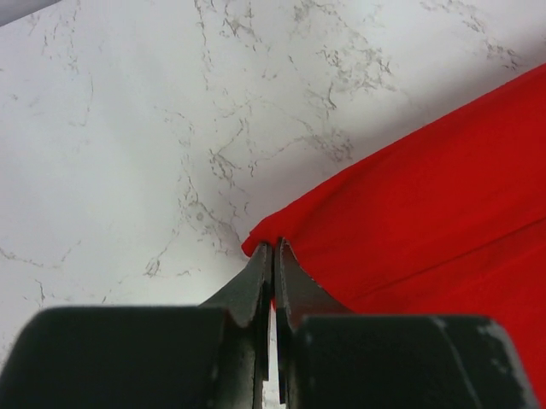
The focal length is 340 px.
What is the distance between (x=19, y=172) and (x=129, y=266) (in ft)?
0.278

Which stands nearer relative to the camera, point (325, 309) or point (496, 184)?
point (325, 309)

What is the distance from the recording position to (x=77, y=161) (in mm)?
196

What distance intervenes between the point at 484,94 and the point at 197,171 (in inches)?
6.68

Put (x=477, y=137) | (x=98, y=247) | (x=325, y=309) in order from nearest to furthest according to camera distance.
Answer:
1. (x=325, y=309)
2. (x=477, y=137)
3. (x=98, y=247)

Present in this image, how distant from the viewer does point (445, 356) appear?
0.101ft

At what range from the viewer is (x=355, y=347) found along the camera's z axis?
0.031m

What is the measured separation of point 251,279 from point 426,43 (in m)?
0.169

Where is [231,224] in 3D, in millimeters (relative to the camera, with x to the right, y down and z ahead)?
(-24, 12, 198)

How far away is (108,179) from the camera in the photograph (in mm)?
197

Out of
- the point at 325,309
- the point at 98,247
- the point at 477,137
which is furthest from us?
the point at 98,247

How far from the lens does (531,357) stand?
7.62 inches

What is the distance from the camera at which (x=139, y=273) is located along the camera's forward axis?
0.203 metres

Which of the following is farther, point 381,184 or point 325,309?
point 381,184

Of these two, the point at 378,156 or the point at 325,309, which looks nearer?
the point at 325,309

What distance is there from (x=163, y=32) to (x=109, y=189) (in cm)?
9.4

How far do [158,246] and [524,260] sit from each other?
0.708 ft

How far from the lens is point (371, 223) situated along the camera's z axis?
18.8 cm

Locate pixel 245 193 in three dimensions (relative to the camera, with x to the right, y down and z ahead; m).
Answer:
(-0.016, -0.006, 0.196)

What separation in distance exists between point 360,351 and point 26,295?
9.46 inches

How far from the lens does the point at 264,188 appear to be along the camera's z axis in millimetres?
196

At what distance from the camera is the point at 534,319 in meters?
0.197

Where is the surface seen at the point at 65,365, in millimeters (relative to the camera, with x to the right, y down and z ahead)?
(-19, 15, 31)
